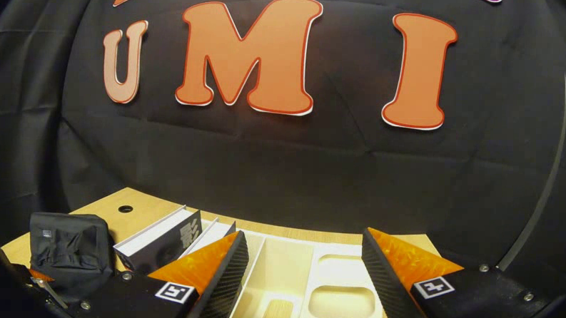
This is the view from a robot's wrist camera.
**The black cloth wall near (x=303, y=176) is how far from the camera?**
The black cloth wall near (x=303, y=176) sits about 54.2 cm away.

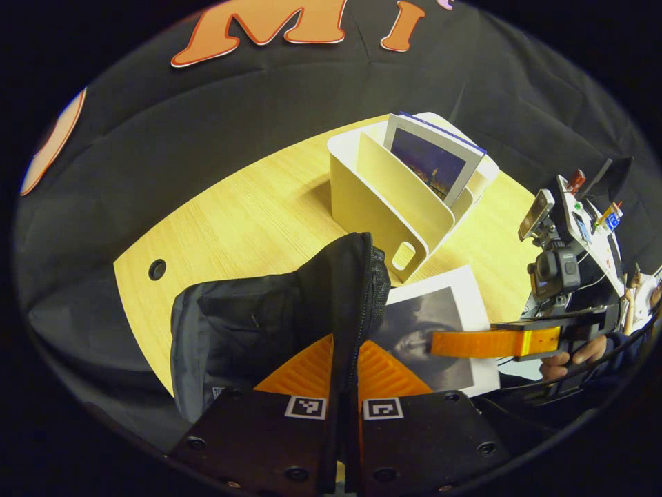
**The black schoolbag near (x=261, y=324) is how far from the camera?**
The black schoolbag near (x=261, y=324) sits about 30.6 cm away.

